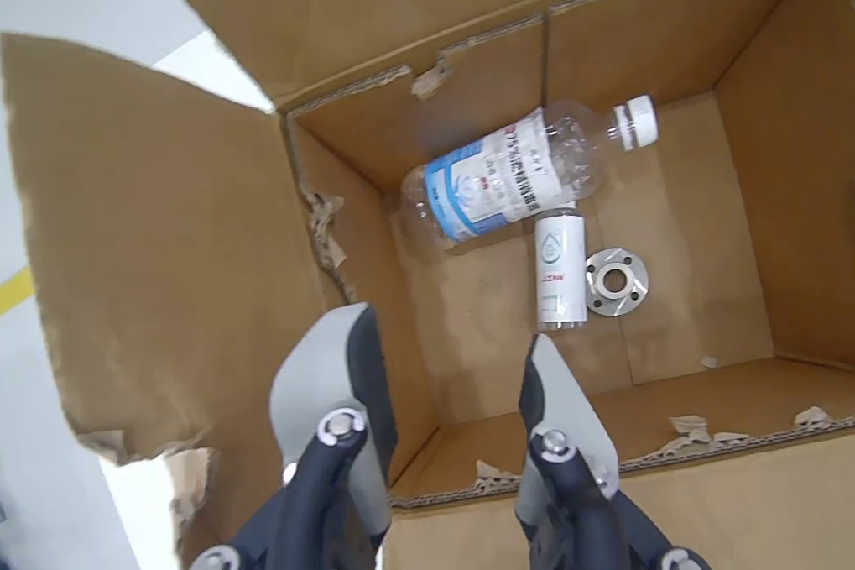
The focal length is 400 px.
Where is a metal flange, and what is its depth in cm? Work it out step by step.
Pixel: (617, 283)
Edge pixels: (617, 248), (617, 316)
Span in the image = 316 − 248 = 68 px
Physical span ≈ 5.4 cm
Depth = focal length × physical span ÷ span in the image = 400 × 5.4 ÷ 68 = 31.8 cm
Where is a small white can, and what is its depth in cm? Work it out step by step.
Pixel: (561, 269)
Edge pixels: (559, 211), (562, 328)
Span in the image = √((562 − 559)² + (328 − 211)²) = 117 px
Physical span ≈ 8.7 cm
Depth = focal length × physical span ÷ span in the image = 400 × 8.7 ÷ 117 = 29.7 cm
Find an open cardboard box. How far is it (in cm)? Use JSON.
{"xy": [810, 192], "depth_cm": 23.1}
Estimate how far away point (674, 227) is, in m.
0.323
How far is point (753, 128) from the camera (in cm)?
27.0
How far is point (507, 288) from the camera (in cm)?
35.9
